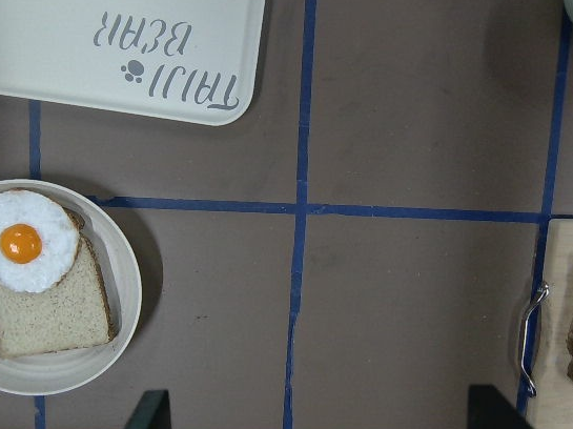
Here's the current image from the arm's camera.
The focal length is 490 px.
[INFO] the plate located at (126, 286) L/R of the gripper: Left.
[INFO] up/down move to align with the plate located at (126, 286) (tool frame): 35 millimeters down.
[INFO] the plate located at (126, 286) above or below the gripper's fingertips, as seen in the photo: Above.
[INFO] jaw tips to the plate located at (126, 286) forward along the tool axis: 293 millimeters.
